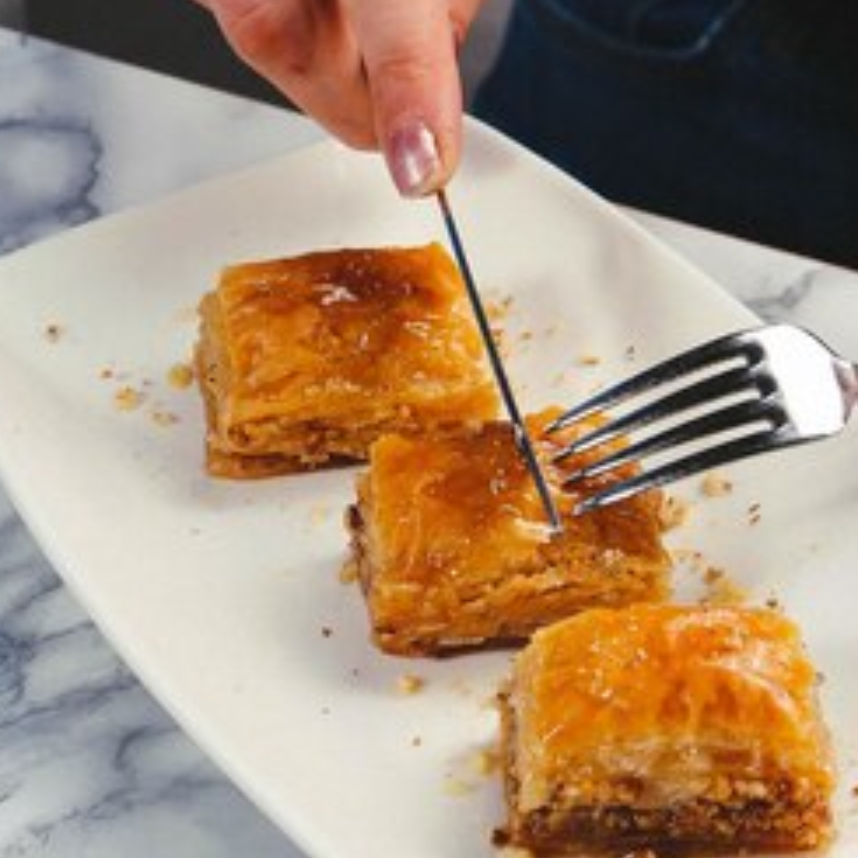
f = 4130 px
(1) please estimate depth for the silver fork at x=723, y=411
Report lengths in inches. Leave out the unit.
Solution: 33.0
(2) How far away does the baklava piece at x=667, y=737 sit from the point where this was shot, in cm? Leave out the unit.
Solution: 76.5
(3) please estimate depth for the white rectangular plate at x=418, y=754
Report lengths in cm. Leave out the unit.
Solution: 78.9
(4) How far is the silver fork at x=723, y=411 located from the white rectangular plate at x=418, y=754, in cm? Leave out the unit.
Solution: 10.2
